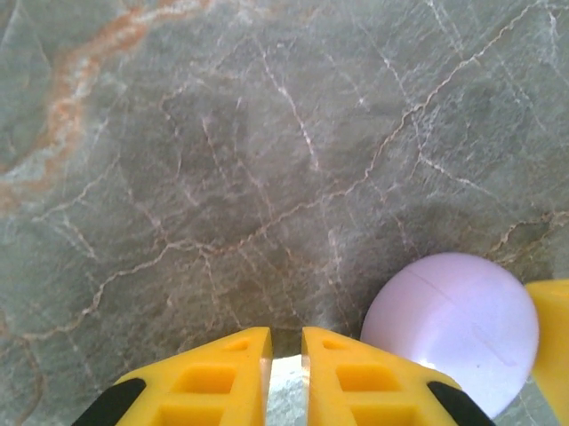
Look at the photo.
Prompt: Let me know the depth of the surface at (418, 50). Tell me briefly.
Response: About 8.9 cm.

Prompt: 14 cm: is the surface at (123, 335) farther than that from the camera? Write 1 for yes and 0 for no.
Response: 0

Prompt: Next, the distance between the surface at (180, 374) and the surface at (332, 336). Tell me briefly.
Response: About 3.4 cm apart.

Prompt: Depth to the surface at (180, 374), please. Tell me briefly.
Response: 6.6 cm or so.

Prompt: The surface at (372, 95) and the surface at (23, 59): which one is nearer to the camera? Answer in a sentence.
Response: It looks like the surface at (23, 59) is nearer.

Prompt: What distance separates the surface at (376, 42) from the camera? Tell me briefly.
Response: Approximately 8.6 cm.

